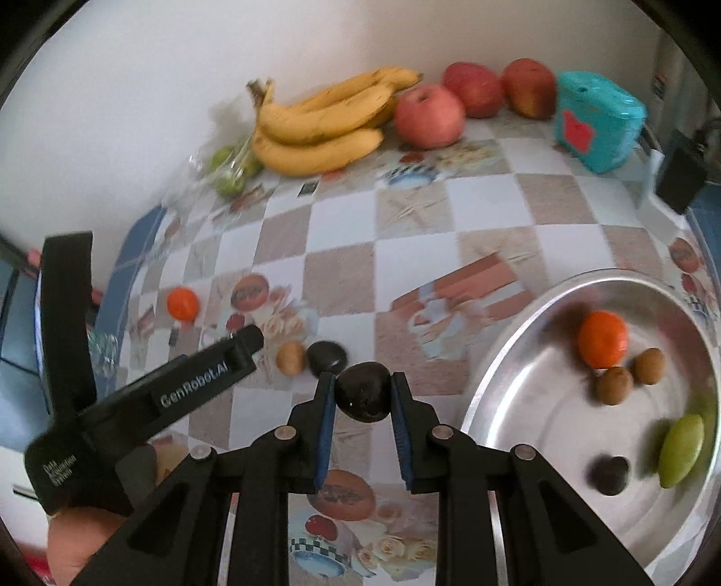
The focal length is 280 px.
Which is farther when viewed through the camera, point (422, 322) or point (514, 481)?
point (422, 322)

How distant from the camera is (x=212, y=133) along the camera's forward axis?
1.182 ft

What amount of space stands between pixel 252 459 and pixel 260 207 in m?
0.31

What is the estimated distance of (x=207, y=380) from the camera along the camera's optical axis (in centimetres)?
10.7

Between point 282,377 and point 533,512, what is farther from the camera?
point 282,377

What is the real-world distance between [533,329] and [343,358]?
0.13 metres

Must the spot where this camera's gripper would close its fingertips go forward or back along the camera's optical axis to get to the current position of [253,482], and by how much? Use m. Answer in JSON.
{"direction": "back", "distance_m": 0.076}

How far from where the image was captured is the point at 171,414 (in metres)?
0.09

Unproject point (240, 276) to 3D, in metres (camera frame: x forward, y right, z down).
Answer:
(0.277, -0.127, -0.036)

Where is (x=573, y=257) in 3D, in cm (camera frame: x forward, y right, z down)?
(16.2, 16.4, -4.0)

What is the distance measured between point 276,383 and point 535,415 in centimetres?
19.6

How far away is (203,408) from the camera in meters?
0.24

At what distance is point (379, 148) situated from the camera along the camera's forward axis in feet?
0.91

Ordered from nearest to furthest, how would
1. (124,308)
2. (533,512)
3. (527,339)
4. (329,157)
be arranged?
(533,512)
(527,339)
(329,157)
(124,308)

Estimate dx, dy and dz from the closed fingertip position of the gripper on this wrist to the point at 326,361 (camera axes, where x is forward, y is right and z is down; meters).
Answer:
(0.057, -0.023, -0.001)

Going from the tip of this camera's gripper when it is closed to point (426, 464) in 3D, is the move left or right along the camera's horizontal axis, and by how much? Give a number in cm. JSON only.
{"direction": "right", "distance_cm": 1.7}

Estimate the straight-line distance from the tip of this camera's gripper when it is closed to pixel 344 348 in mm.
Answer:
79

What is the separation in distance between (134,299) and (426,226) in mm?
473

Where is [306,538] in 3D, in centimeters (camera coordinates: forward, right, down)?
(15.7, -4.0, 17.6)

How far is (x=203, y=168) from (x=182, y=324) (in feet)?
0.96

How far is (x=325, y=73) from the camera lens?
278 millimetres

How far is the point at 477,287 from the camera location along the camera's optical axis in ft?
0.61

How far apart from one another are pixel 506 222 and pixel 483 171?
0.208 ft

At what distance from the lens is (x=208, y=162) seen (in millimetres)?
384

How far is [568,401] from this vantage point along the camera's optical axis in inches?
5.32

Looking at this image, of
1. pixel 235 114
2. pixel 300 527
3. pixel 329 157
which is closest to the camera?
pixel 300 527

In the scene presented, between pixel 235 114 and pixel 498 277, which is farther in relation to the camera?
pixel 235 114
